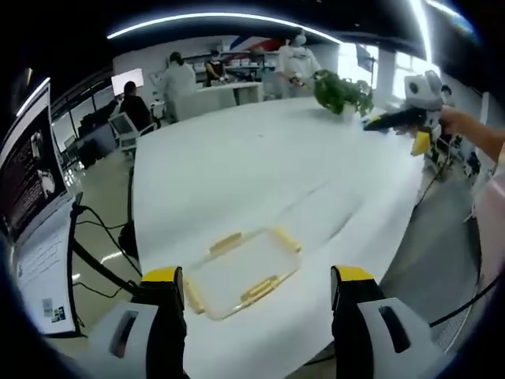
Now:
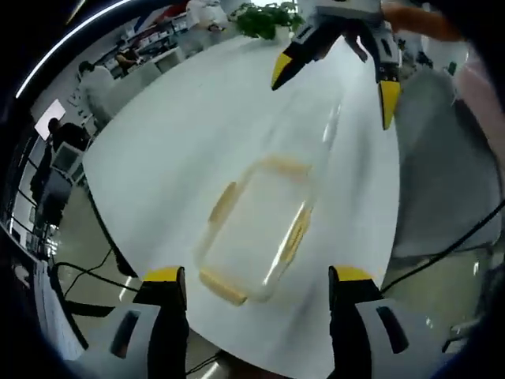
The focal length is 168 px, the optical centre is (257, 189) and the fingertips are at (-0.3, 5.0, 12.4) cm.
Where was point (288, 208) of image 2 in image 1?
[270, 268]
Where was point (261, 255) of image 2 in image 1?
[232, 290]
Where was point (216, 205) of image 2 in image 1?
[219, 242]
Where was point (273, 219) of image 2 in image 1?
[254, 271]
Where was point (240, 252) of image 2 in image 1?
[219, 281]
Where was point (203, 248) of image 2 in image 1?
[194, 266]
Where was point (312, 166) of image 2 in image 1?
[301, 250]
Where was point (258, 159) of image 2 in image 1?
[268, 224]
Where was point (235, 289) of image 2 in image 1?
[200, 301]
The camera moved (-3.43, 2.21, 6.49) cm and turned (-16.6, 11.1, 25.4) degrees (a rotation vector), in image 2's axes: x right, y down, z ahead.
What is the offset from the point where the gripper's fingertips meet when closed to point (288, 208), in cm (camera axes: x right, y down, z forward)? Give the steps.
Match in image 1: (270, 268)
Lens distortion: too large to triangulate
Depth by eye ≈ 21.7 cm
Right of the camera = (x - centre x) * depth / focal length = (288 - 257) * 21.7 / 168 = 4.0 cm
Down from the camera = (y - centre y) * depth / focal length = (208 - 189) * 21.7 / 168 = 2.5 cm
From the fingertips = (right, down, depth) - fingertips = (4.0, 2.5, 21.7) - (-0.3, 5.0, 12.4) = (4.3, -2.5, 9.3) cm
Between the fingers? no
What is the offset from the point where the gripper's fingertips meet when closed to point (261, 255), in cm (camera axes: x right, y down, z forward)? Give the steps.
Match in image 1: (232, 290)
Lens distortion: too large to triangulate
Depth by eye ≈ 19.3 cm
Right of the camera ≈ 0.5 cm
Down from the camera ≈ 8.0 cm
From the fingertips = (right, down, depth) - fingertips = (0.5, 8.0, 19.3) - (-0.3, 5.0, 12.4) = (0.8, 3.0, 6.9) cm
Between the fingers? no
